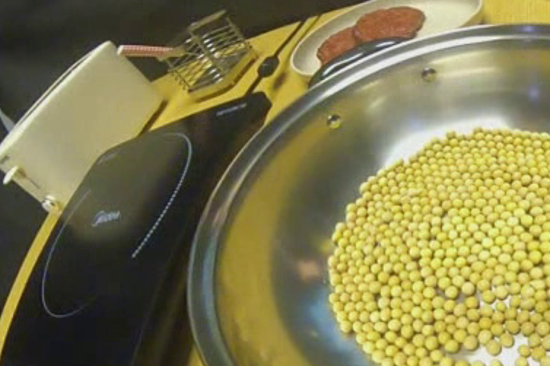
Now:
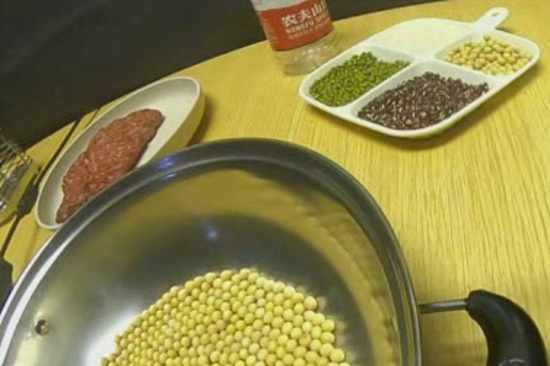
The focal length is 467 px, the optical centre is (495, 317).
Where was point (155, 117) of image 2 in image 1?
[417, 14]
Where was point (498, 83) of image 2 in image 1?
out of view
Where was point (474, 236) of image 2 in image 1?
out of view
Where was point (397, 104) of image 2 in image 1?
out of view
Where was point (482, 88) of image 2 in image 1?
out of view
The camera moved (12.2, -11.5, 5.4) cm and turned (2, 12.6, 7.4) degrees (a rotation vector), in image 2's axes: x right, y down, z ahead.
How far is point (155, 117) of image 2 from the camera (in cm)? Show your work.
In image 1: (417, 14)
Lens distortion: too large to triangulate
Depth by eye ~ 33.1 cm
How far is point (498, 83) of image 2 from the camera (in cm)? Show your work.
In image 1: out of view, so can't triangulate
Depth by eye ~ 28.1 cm
